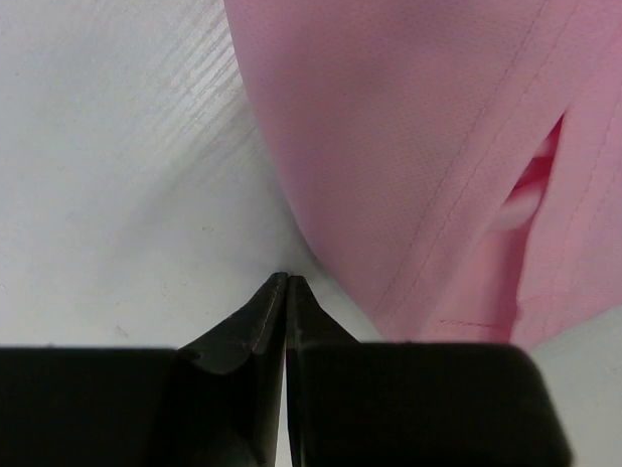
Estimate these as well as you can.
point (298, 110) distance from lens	111 millimeters
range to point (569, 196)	116 millimeters
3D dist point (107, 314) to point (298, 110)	122 millimeters
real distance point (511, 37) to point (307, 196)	68 millimeters
